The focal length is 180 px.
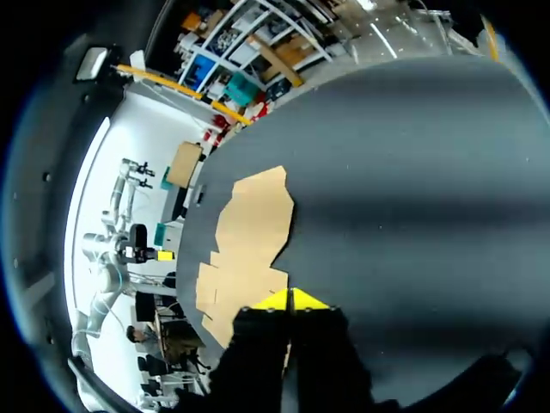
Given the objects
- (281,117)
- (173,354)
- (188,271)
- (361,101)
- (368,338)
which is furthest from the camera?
(173,354)

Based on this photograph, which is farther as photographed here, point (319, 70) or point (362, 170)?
point (319, 70)

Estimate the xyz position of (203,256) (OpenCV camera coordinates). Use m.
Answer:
(-0.261, 0.111, 0.506)

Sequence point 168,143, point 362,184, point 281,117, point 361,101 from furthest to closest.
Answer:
1. point 168,143
2. point 281,117
3. point 361,101
4. point 362,184

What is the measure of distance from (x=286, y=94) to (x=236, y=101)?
2.590 ft

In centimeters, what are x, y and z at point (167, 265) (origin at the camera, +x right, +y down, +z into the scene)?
(-210.7, 77.9, 256.6)

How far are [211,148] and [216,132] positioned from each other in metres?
0.34

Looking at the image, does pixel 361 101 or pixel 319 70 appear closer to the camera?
pixel 361 101

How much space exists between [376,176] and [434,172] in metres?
0.07

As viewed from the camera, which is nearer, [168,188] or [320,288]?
[320,288]

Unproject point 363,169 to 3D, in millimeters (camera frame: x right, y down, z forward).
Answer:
(100, -67, 214)

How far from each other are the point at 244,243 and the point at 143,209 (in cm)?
305.3

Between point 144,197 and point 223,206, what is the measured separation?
115.34 inches

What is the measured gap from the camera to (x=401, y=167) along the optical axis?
177 mm

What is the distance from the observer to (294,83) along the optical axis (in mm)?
1829

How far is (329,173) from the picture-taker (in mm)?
253

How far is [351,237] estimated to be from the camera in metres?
0.20

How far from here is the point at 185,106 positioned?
2.51 metres

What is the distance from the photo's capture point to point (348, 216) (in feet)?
0.71

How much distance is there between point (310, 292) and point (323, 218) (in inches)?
4.01

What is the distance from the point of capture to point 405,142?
177mm

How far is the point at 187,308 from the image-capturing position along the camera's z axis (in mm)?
538

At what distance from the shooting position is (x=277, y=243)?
11.31 inches
